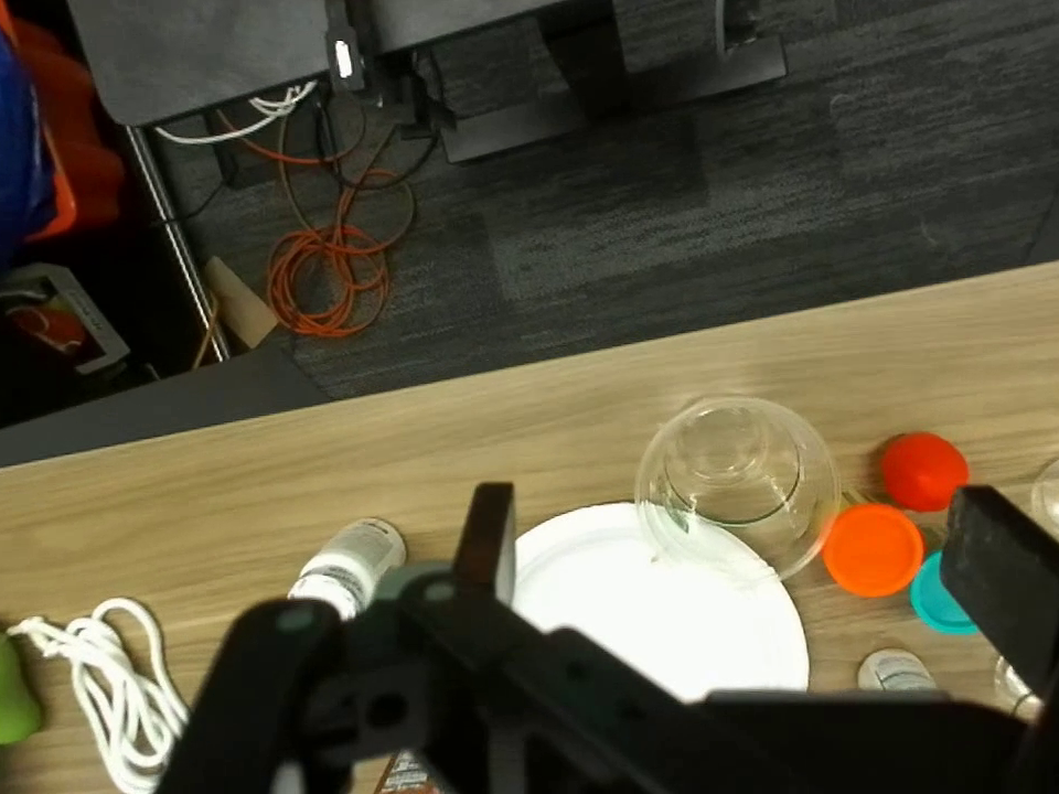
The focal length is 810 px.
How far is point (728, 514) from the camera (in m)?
0.498
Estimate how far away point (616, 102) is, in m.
1.306
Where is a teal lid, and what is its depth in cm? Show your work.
Position in the image: (947, 624)
Edge pixels: (921, 568), (953, 634)
Size in pixels = sqrt((953 - 921)^2 + (634 - 568)^2) = 73 px
Actual size: about 4.2 cm
Distance = focal length * actual size / size in pixels = 810 * 4.2 / 73 = 46.6 cm
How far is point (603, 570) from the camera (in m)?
0.509
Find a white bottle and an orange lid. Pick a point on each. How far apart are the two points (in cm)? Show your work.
White bottle: pixel (892, 671), depth: about 47.9 cm
Orange lid: pixel (873, 553), depth: about 44.0 cm
Gap in the image plane: about 8.1 cm
Depth gap = 47.9 - 44.0 = 3.9 cm
Total distance = sqrt(gap in the image plane^2 + depth gap^2) = sqrt(8.1^2 + 3.9^2) = 9.0 cm
